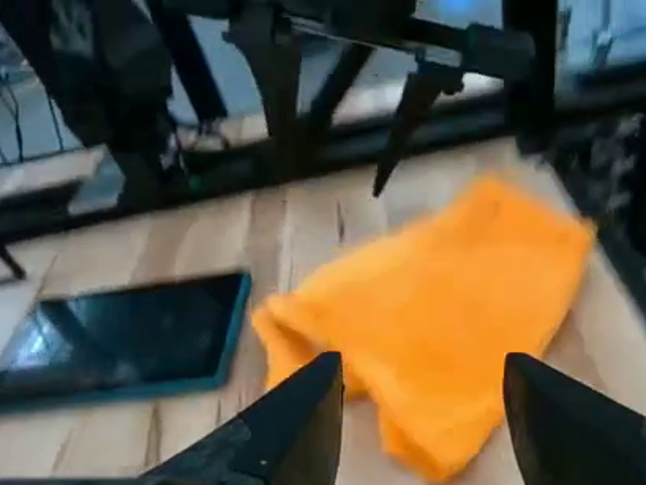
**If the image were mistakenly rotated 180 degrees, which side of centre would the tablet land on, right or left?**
Right

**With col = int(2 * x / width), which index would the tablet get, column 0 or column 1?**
Column 0

